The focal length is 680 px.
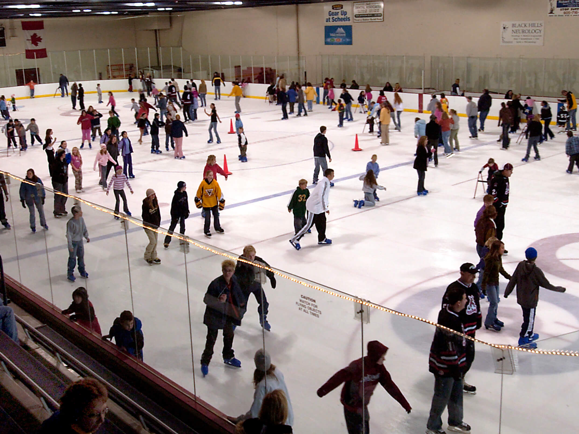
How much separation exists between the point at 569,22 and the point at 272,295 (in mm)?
26823

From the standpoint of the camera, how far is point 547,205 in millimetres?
15249

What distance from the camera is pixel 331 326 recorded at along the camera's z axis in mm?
5294

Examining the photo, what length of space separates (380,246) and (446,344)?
26.0 ft

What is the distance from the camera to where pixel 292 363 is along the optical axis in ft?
18.5

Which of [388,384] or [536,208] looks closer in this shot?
[388,384]

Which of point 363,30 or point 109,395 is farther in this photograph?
point 363,30

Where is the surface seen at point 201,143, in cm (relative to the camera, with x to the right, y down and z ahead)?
(-324, -270, 2515)

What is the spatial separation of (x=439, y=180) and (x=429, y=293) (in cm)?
798

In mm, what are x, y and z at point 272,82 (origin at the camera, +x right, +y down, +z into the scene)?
(-978, -7826, 39866)

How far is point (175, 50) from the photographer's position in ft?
164

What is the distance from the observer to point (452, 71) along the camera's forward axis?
3236 cm

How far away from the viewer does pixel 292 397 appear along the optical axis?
18.4 feet

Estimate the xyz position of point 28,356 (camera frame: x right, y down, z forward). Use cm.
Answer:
(-260, 139, 677)

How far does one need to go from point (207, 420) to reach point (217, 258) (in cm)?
156

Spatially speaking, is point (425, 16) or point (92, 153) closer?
point (92, 153)

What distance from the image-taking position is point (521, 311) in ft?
32.0

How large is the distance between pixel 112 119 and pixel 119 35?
32507mm

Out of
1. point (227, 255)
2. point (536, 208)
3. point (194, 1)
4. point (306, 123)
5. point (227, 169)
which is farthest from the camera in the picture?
point (194, 1)

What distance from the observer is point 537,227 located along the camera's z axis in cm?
1368

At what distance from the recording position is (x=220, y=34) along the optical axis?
46.3 metres

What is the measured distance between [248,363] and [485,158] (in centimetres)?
1620

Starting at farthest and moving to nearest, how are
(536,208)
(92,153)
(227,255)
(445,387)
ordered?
1. (92,153)
2. (536,208)
3. (227,255)
4. (445,387)
